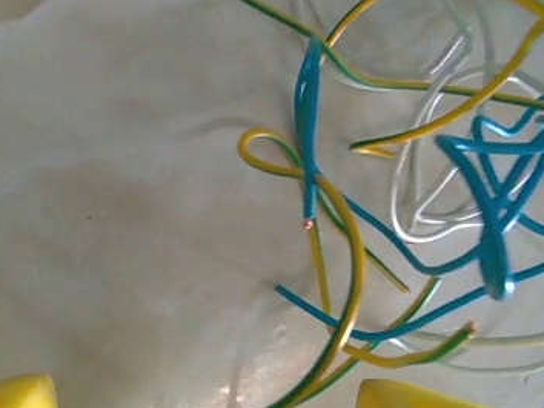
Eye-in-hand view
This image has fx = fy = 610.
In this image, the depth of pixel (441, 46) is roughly 0.167m.
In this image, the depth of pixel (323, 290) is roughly 0.145m.
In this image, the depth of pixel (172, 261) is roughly 0.124m.
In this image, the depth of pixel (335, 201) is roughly 0.143m.
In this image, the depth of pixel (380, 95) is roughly 0.155m.
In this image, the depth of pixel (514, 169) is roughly 0.173m.
